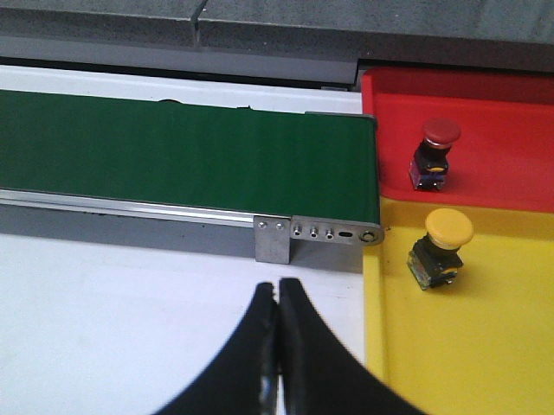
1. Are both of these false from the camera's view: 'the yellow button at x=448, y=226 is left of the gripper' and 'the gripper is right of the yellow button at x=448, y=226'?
yes
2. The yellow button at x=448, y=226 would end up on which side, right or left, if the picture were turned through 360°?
right
